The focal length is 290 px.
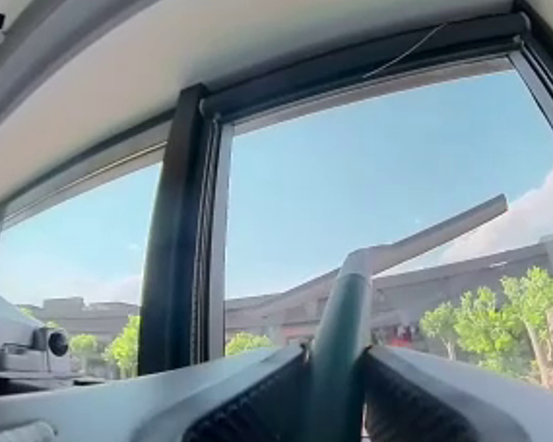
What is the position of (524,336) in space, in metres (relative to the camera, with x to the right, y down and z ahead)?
(0.437, 0.220, 0.393)

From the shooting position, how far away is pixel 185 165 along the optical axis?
2.110ft

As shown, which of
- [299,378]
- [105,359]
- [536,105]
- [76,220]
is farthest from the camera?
[76,220]

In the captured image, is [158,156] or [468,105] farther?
[158,156]

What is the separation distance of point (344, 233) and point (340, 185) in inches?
4.62

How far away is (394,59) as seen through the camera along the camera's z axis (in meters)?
0.538

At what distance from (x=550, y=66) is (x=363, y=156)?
1.494ft

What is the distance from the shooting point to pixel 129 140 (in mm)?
913

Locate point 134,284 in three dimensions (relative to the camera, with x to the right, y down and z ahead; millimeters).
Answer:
(-409, 179, 829)

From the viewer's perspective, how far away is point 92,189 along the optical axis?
107.4cm

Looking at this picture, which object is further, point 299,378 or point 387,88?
point 387,88

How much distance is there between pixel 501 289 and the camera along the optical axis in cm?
44.1

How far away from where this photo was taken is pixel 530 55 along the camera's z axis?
41.8cm

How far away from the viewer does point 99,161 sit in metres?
1.009

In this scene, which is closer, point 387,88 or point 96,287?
point 387,88

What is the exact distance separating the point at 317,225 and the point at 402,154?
259 millimetres

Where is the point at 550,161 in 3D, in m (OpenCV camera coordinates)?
(0.589, -0.128, 0.459)

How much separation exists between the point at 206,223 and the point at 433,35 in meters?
0.632

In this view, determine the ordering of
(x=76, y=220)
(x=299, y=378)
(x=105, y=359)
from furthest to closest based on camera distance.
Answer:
(x=76, y=220), (x=105, y=359), (x=299, y=378)

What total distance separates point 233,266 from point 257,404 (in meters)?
0.625

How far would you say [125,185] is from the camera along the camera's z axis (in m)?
0.987

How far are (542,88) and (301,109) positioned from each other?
577mm

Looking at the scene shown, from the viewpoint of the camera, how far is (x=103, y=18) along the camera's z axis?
0.606 metres
